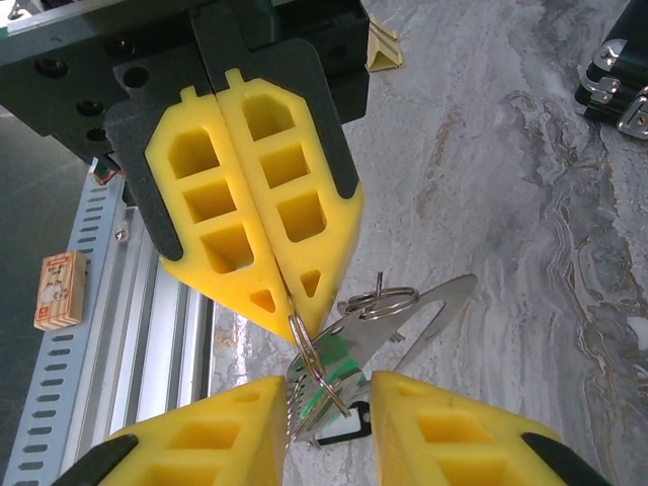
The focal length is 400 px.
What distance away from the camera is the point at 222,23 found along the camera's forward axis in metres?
0.092

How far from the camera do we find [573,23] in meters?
0.390

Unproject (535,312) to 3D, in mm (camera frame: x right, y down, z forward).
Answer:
(143, 47, 267)

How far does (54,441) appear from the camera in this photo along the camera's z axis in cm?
27.0

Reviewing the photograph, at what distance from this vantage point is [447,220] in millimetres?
309

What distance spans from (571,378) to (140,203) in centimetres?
26.8

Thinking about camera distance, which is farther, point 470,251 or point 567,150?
point 567,150

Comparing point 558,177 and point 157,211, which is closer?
point 157,211

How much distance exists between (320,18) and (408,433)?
114mm

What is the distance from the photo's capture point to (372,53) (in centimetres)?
38.8

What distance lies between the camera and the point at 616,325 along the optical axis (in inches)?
10.10

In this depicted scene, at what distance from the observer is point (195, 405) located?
0.075 meters

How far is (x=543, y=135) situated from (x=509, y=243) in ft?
0.366

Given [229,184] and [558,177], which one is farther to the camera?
[558,177]

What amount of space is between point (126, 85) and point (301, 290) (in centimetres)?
6.5

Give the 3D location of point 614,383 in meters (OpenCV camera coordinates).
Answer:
(0.178, 0.086, 0.241)

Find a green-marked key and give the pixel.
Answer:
(324, 370)

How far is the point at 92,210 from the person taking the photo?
0.361 meters
